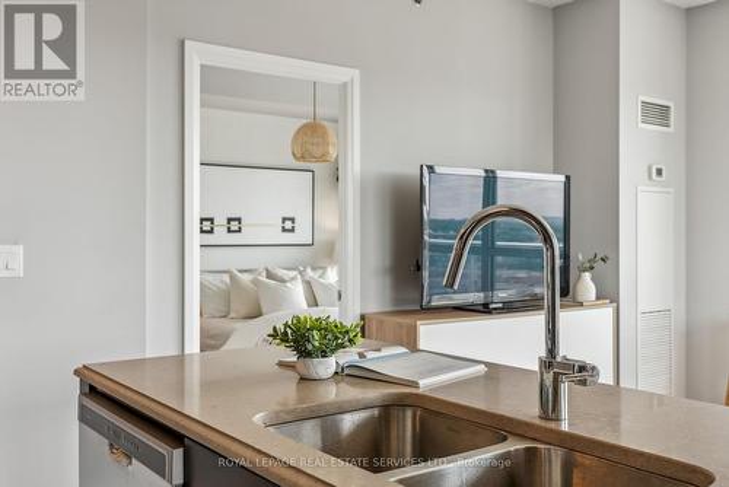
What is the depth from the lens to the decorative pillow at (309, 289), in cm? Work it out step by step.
Opposite edges: (310, 266), (310, 307)
Actual span parallel to the image plane ≈ 35.2 cm
Span in the image = 307 - 266 = 41 px
Focal length ≈ 710 px
Distance from the camera = focal length * actual span / span in the image = 710 * 35.2 / 41 = 609.6 cm
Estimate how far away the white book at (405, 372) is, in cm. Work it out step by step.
Opposite edges: (341, 369), (487, 369)
Actual span parallel to the image plane ≈ 35.9 cm
Span in the image = 487 - 341 = 146 px
Distance from the camera = focal length * actual span / span in the image = 710 * 35.9 / 146 = 174.6 cm
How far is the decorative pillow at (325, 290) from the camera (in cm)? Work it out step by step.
Opposite edges: (308, 276), (337, 306)
Actual span parallel to the image plane ≈ 35.6 cm
Span in the image = sqrt((337 - 308)^2 + (306 - 276)^2) = 42 px
Distance from the camera = focal length * actual span / span in the image = 710 * 35.6 / 42 = 601.8 cm
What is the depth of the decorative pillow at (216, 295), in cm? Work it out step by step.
Opposite edges: (214, 272), (214, 317)
Actual span parallel to the image plane ≈ 36.4 cm
Span in the image = 317 - 272 = 45 px
Distance from the camera = focal length * actual span / span in the image = 710 * 36.4 / 45 = 574.3 cm
